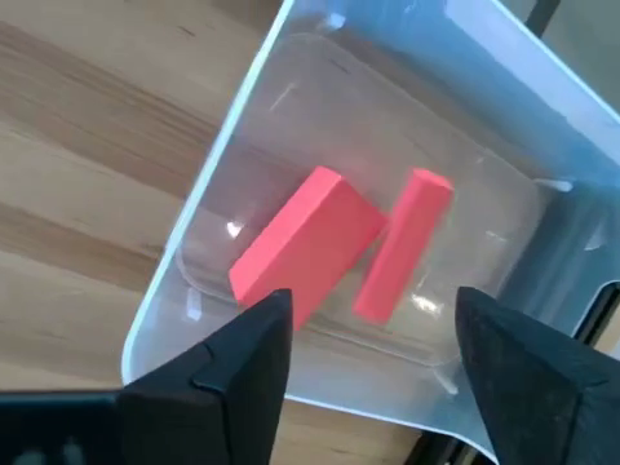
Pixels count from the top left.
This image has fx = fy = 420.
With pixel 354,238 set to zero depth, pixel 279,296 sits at -6.6 cm.
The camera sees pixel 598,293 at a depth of 19.6 cm.
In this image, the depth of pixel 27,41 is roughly 14.9 cm.
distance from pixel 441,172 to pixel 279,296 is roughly 13.9 cm
